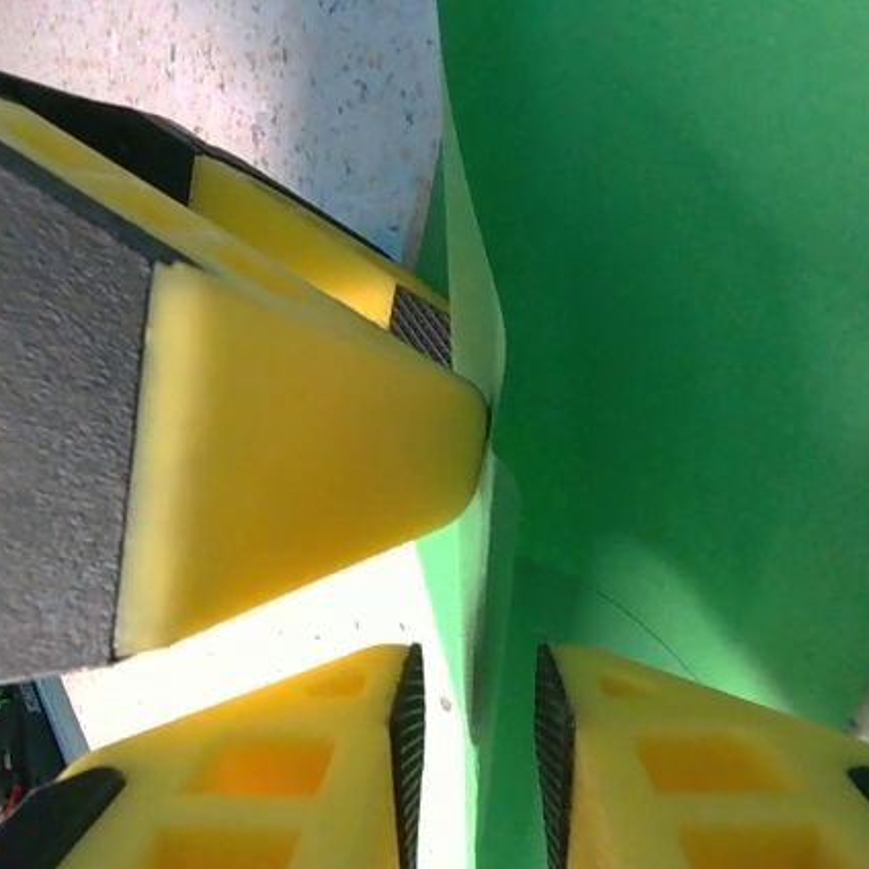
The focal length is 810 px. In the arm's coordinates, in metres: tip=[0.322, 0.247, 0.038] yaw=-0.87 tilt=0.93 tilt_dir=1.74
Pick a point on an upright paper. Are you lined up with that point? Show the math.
Upright paper: pixel (773, 255)
Going straight down, the gripper lands at: (642, 624)
Error right in the image ≈ 0.019 m
Error up in the image ≈ 0.049 m
Image right, in the arm's axes = (cos(yaw), sin(yaw)) = (cos(-0.87), sin(-0.87)) = (0.645, -0.764)
Image up, in the arm's axes = (-sin(yaw), cos(yaw)) = (0.764, 0.645)
Move = error right × image right + error up × image up = 0.019 × (0.645, -0.764) + 0.049 × (0.764, 0.645) = (0.050, 0.017) m
Target = tip + move = (0.322, 0.247) + (0.050, 0.017) = (0.372, 0.264) m
Length of the move = √(0.050² + 0.017²) = 0.053 m
Lined up (within 0.02 m)? 0.053 ≥ 0.02, so no
